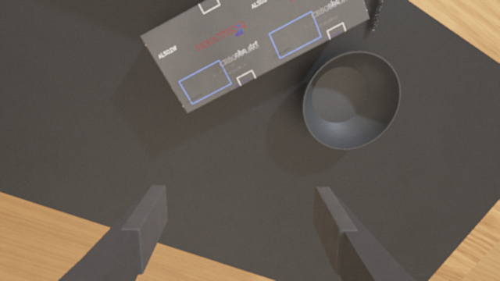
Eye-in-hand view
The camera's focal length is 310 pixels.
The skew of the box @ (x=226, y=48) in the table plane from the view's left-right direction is 26°.
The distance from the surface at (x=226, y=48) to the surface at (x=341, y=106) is 140 millimeters.
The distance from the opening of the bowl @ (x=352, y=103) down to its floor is 30 millimeters.
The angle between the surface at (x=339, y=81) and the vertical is 90°.
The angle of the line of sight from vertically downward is 23°.
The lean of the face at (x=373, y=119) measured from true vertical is 32°.
